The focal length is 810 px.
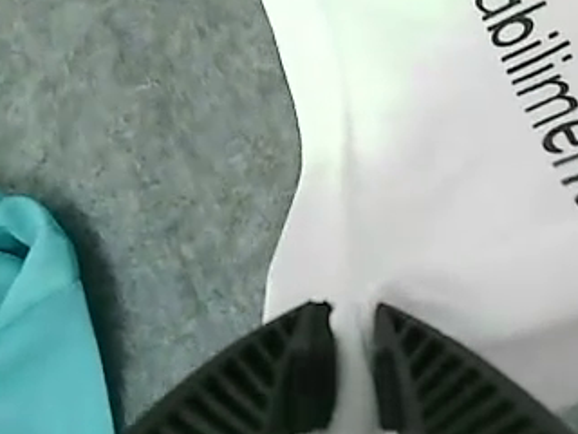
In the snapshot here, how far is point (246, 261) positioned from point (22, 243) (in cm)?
8.2

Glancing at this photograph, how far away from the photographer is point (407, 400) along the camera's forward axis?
0.111 meters

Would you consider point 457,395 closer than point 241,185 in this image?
Yes

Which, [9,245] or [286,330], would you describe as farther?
[9,245]

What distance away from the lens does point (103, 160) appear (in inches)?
11.92

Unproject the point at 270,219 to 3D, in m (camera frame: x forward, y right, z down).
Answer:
(0.277, -0.006, 0.001)

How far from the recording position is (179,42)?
0.295m

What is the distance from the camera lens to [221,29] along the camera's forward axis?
0.949 feet

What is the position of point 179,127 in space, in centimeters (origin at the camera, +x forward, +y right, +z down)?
(29.2, -3.8, -3.1)

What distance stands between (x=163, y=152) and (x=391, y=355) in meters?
0.188

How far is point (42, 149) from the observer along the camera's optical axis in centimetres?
31.3

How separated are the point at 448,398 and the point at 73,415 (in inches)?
8.00

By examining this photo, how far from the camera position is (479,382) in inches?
4.28

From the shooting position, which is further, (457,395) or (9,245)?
(9,245)

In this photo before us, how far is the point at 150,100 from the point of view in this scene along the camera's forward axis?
0.975 ft

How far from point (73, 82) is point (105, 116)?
0.063 ft

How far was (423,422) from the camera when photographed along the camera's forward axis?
105mm

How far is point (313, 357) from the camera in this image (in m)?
0.121

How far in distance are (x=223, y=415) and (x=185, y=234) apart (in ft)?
0.610

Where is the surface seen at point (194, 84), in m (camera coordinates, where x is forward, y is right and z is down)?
(0.292, -0.033, -0.047)
